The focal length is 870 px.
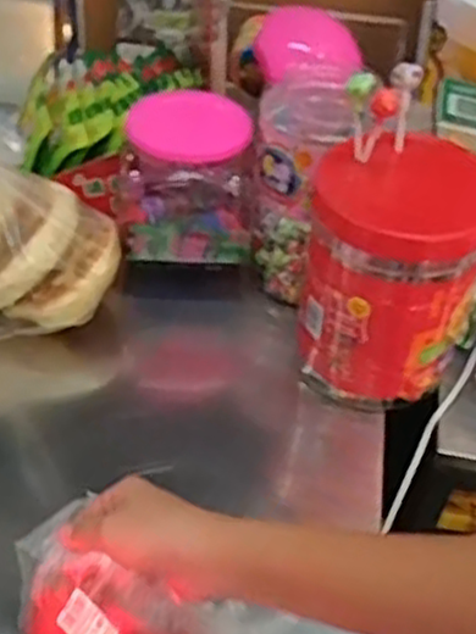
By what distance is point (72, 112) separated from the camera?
949 mm

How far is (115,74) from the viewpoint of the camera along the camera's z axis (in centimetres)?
99.1

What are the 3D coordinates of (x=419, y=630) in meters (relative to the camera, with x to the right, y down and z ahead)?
(0.095, 0.165, 0.443)

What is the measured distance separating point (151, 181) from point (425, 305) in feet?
0.997

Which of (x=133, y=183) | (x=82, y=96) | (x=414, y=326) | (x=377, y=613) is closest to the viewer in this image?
(x=377, y=613)

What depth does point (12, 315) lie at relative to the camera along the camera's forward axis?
2.671ft

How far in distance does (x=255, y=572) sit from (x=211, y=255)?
1.488 ft

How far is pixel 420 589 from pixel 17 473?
592 millimetres

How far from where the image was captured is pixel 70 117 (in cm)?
94.7

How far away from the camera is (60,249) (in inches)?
31.28

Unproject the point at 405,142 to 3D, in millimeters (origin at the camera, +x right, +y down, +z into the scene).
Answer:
(143, -148, 774)

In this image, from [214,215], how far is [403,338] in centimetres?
24.3

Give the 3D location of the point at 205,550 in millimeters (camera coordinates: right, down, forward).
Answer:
(-18, 132, 478)

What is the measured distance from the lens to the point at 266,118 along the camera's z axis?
81.3 cm

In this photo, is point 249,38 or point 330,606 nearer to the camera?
point 330,606

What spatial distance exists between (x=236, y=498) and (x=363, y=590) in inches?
12.45

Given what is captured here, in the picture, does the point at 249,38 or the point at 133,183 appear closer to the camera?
the point at 133,183

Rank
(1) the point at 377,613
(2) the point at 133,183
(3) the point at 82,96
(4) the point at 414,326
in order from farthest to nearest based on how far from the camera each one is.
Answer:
(3) the point at 82,96
(2) the point at 133,183
(4) the point at 414,326
(1) the point at 377,613

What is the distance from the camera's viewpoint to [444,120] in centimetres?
90.1

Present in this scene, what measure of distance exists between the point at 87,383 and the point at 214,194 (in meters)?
0.252

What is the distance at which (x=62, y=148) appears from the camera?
0.936 metres

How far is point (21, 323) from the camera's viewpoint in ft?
2.697

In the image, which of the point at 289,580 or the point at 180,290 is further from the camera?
the point at 180,290
